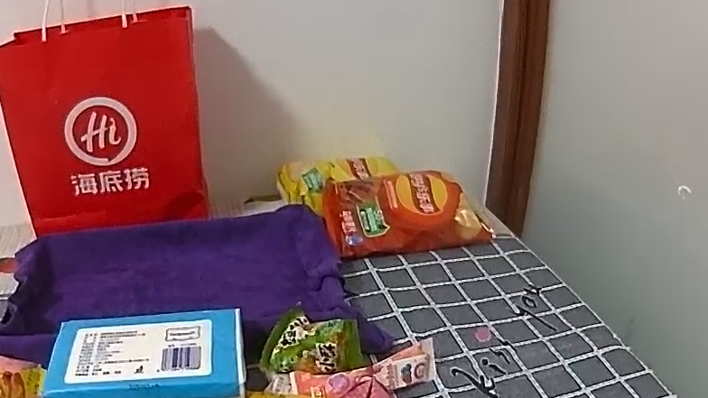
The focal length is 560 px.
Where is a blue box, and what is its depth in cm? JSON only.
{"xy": [147, 374], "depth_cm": 39.7}
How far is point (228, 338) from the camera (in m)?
0.431
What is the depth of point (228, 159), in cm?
77.4
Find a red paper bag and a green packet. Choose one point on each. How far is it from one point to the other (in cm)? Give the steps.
Red paper bag: pixel (102, 126), depth ≈ 58.8 cm
Green packet: pixel (310, 343), depth ≈ 43.7 cm
Gap across the image ≈ 32.1 cm
Depth gap = 58.8 - 43.7 = 15.1 cm
Distance = √(gap across the image² + depth gap²) = √(32.1² + 15.1²) = 35.5 cm
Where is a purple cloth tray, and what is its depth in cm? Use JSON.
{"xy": [174, 271], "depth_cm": 61.7}
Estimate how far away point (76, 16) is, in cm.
61.5
